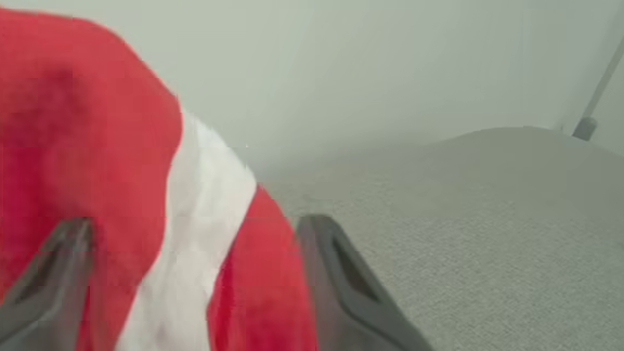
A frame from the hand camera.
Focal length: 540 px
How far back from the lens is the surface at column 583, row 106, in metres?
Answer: Approx. 1.152 metres
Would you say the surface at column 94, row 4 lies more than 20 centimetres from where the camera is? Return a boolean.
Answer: True
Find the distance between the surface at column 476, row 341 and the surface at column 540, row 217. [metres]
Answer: Approx. 0.181 metres
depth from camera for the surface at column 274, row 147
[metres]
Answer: Approx. 0.655 metres
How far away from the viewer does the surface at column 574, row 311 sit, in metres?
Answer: Approx. 0.397 metres
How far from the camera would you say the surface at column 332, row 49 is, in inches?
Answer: Approx. 25.8 inches
